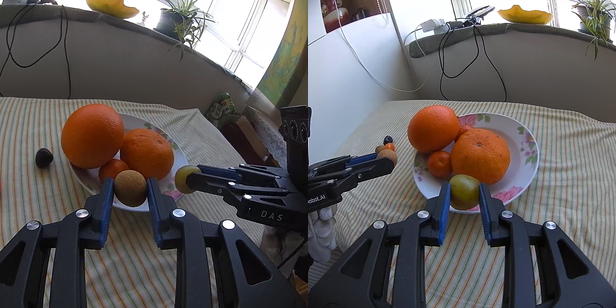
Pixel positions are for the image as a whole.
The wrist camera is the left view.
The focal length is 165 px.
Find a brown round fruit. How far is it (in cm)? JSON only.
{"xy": [130, 188], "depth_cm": 10.7}
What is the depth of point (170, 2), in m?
0.477
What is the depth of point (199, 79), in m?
0.688
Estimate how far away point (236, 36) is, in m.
1.402
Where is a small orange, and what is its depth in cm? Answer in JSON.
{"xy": [113, 169], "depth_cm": 17.7}
